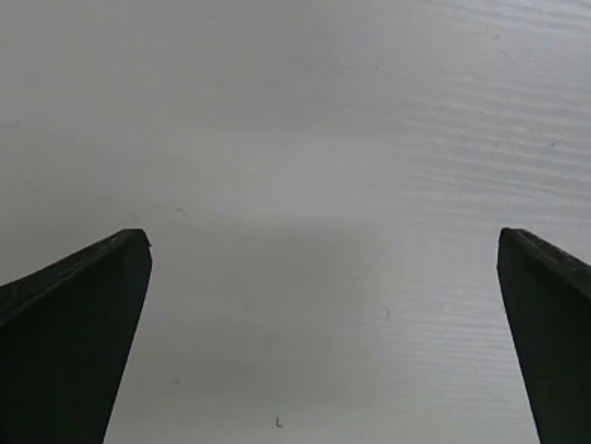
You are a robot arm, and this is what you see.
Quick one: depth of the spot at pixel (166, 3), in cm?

21.4 centimetres or so.

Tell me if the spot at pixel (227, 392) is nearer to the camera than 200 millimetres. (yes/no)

no

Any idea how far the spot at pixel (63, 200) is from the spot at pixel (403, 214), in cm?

Roughly 13.2 centimetres in a straight line.

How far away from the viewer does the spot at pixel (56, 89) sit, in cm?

Its depth is about 22.4 centimetres.

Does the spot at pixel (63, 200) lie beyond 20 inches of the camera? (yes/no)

no

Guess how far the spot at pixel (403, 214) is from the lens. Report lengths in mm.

That's 230 millimetres.

